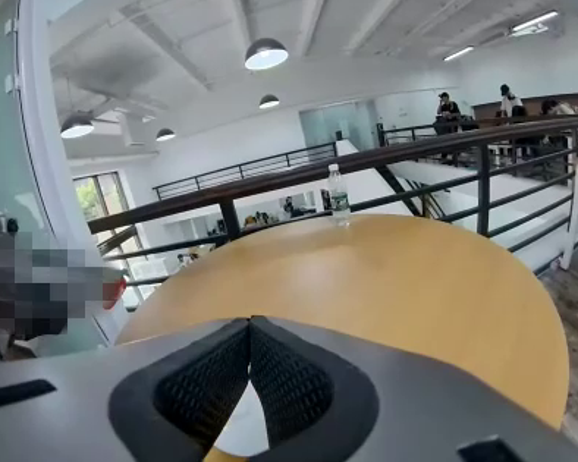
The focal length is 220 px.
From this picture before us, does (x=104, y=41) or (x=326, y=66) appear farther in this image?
(x=326, y=66)

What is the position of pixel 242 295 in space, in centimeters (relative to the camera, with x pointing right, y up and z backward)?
(-11.5, -16.6, -55.0)

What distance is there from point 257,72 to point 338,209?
5.91 meters

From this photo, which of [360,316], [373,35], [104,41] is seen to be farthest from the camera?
[373,35]

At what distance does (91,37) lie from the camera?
1.67 metres

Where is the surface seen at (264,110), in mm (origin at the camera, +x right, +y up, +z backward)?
(-585, 3217, -5372)

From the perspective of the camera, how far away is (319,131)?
228.15 inches

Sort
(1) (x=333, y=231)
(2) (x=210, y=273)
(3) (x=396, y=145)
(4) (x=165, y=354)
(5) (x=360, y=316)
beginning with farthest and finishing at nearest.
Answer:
(3) (x=396, y=145) → (1) (x=333, y=231) → (2) (x=210, y=273) → (5) (x=360, y=316) → (4) (x=165, y=354)

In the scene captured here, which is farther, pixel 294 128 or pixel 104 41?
pixel 294 128

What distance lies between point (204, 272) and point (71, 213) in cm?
70.6

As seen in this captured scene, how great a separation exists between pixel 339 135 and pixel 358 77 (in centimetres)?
181.2

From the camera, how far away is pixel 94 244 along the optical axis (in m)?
0.83

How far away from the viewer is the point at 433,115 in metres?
5.91

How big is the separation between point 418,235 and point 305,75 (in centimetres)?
616.2

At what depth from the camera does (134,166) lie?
5.05m

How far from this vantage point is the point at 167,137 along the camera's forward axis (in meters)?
4.65

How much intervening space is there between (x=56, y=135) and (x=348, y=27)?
5.83 m

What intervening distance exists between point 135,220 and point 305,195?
16.696ft

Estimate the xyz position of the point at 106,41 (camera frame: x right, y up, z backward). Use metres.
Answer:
(-2.683, 2.847, -1.923)

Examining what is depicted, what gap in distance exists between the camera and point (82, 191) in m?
3.99

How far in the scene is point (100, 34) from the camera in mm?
1714

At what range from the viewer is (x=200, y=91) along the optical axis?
188.27 inches

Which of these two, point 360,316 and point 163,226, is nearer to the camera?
point 360,316
